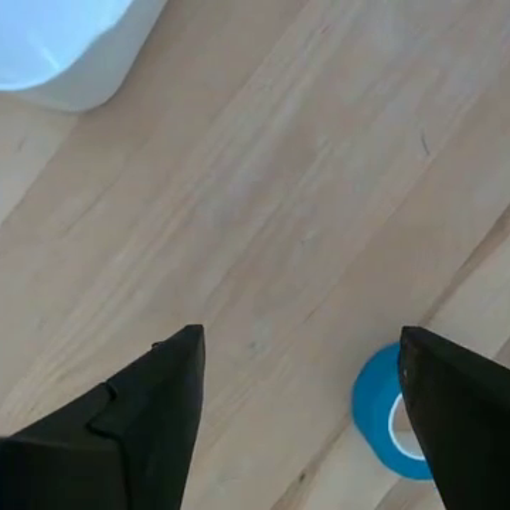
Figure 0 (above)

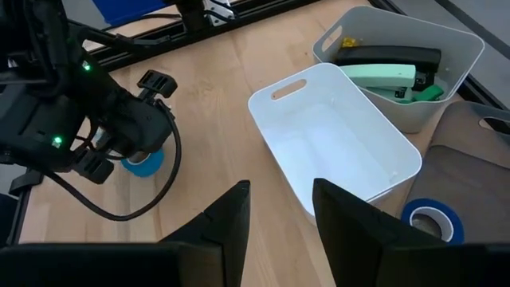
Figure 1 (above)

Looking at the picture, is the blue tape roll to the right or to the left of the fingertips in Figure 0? right
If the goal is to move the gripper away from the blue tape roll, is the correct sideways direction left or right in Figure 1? right
